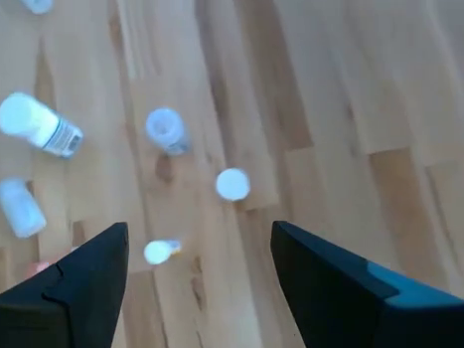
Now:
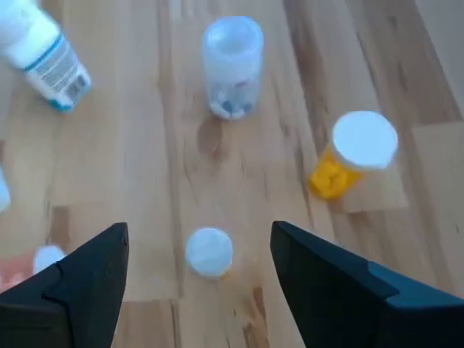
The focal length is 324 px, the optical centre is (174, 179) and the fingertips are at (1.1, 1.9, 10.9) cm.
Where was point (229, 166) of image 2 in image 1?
[176, 185]
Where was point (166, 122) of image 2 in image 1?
[134, 157]
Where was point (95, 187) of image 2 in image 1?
[96, 206]
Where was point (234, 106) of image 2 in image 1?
[176, 147]
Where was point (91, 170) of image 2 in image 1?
[92, 195]
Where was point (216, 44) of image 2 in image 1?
[152, 128]
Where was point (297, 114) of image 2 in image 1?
[216, 149]
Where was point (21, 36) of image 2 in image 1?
[38, 131]
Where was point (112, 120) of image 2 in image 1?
[100, 160]
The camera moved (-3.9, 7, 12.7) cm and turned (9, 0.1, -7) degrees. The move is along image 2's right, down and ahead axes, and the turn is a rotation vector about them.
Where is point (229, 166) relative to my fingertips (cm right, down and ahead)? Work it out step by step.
Same point in image 1: (176, 185)
Lens distortion: small
Without the rotation = (176, 185) rotated by (-9, -0.1, 7) degrees = (172, 237)
Disparity in y = 237 - 166 = 71 px
Pixels from centre = 237 - 179 = 58 px
Depth = (focal length * move down - pixels from centre * move ahead) / disparity = (324 * 7 - 58 * 12.7) / 71 = (2268 - 736.6) / 71 = 1531.4 / 71 = 21.6 cm
Right of the camera = (x - centre x) * depth / focal length = (229 - 174) * 21.6 / 324 = 3.7 cm
Down from the camera = (y - centre y) * depth / focal length = (166 - 179) * 21.6 / 324 = -0.9 cm
Offset = (right, down, depth) - fingertips = (3.7, -0.9, 21.6) - (1.1, 1.9, 10.9) = (2.6, -2.8, 10.7) cm
If I closed now, would that point be between the fingertips? no
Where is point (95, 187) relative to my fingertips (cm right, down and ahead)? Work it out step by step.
Same point in image 1: (96, 206)
Lens distortion: small
Without the rotation = (96, 206) rotated by (-9, -0.1, 7) degrees = (88, 248)
Disparity in y = 248 - 187 = 61 px
Pixels from centre = 248 - 179 = 69 px
Depth = (focal length * move down - pixels from centre * move ahead) / disparity = (324 * 7 - 69 * 12.7) / 61 = (2268 - 876.3) / 61 = 1391.7 / 61 = 22.8 cm
Right of the camera = (x - centre x) * depth / focal length = (95 - 174) * 22.8 / 324 = -5.6 cm
Down from the camera = (y - centre y) * depth / focal length = (187 - 179) * 22.8 / 324 = 0.6 cm
Offset = (right, down, depth) - fingertips = (-5.6, 0.6, 22.8) - (1.1, 1.9, 10.9) = (-6.7, -1.3, 11.9) cm
If I closed now, would that point be between the fingertips? no
